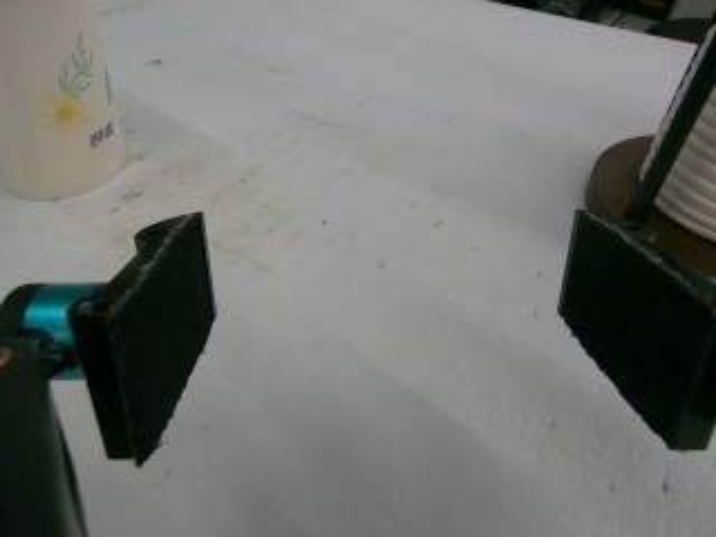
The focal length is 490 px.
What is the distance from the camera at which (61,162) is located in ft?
0.627

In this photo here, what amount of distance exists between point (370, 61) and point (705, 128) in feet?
0.665

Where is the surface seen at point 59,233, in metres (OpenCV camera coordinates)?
(-0.115, -0.013, 0.184)

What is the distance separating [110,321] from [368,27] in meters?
0.340

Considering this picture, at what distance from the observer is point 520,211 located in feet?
0.651

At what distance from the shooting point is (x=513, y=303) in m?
0.164

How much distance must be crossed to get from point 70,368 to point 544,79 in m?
0.298

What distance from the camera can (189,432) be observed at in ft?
0.422

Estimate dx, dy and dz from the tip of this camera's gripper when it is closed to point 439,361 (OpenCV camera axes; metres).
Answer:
(0.018, 0.021, 0.034)

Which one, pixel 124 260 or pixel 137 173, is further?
pixel 137 173

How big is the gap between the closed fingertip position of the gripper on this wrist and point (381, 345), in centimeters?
4.1

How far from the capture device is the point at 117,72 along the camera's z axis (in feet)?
0.956

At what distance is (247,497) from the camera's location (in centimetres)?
11.7

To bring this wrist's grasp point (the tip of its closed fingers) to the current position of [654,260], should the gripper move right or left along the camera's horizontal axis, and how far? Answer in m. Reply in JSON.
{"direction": "right", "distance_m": 0.043}

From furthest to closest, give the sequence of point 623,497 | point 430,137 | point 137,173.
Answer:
point 430,137 → point 137,173 → point 623,497

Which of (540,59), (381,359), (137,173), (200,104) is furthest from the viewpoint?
(540,59)

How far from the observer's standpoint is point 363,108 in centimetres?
26.1

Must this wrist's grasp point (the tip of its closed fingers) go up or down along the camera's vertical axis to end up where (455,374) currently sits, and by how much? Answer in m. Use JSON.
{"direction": "down", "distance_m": 0.025}

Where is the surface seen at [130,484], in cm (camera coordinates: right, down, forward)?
(-5.6, 5.3, 11.9)

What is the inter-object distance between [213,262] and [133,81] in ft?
0.563

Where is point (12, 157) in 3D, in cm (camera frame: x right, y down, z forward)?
(-13.4, -4.3, 18.4)

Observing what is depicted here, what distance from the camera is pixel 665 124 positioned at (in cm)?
17.1

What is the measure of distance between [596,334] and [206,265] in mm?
83

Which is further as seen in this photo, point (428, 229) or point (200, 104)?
point (200, 104)

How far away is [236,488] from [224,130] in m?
0.178

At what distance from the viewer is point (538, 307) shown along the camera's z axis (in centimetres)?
16.2

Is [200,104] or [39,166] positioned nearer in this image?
[39,166]
